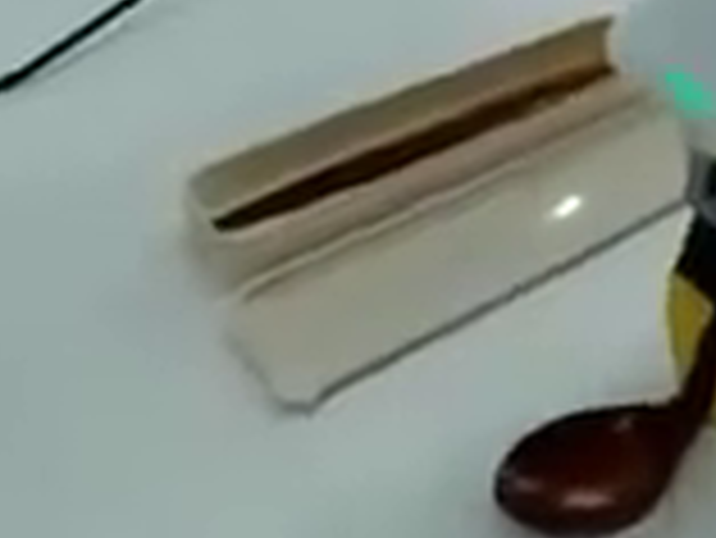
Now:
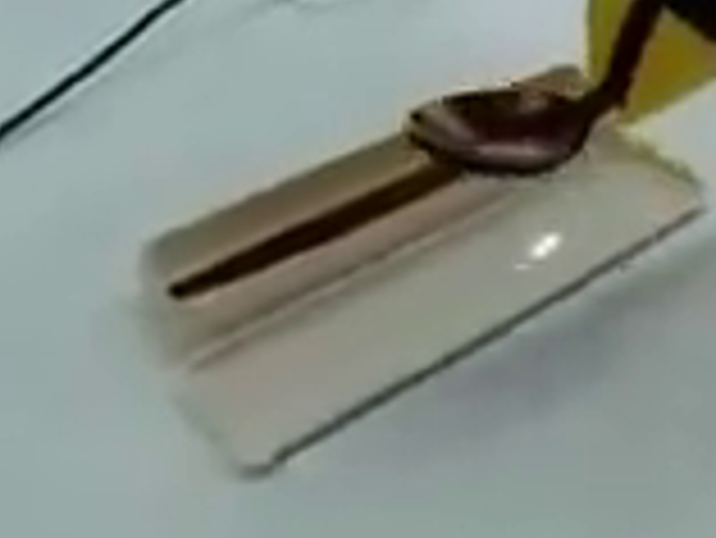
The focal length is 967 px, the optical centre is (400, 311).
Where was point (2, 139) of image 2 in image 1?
[41, 68]
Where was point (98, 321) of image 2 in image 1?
[138, 251]
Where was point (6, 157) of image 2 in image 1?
[46, 86]
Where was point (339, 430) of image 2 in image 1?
[383, 372]
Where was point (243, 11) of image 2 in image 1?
out of view
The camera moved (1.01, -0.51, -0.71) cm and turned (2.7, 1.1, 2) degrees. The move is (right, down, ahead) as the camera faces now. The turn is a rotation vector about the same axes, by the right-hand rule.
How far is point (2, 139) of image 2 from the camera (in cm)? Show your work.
Match in image 1: (41, 68)
Lens distortion: too large to triangulate
Estimated depth ≈ 49.6 cm
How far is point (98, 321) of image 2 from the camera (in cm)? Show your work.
Match in image 1: (138, 251)
Lens distortion: too large to triangulate
Estimated depth ≈ 38.4 cm
